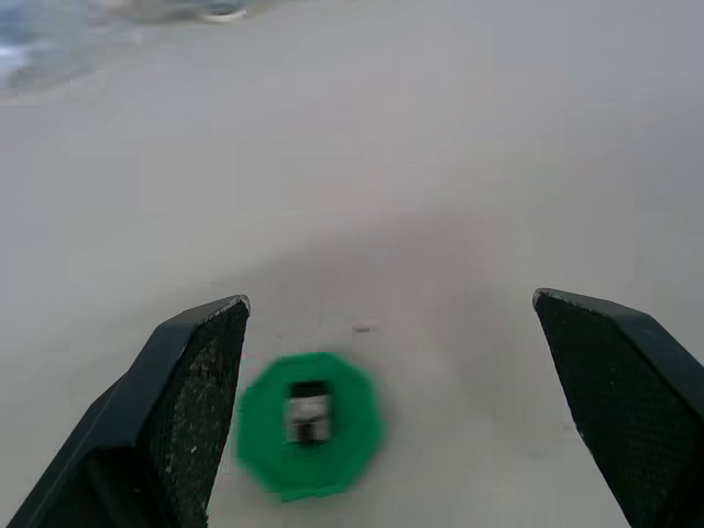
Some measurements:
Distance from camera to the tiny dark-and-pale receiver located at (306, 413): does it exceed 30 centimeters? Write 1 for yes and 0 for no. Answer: 0
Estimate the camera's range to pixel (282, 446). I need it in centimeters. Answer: Somewhere near 12 centimeters.
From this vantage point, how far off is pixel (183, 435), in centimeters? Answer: About 6 centimeters.
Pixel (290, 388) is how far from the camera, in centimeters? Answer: Depth: 13 centimeters.
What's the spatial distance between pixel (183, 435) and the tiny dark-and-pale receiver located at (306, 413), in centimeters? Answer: Close to 6 centimeters.
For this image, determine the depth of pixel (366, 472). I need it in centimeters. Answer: Roughly 13 centimeters from the viewpoint.
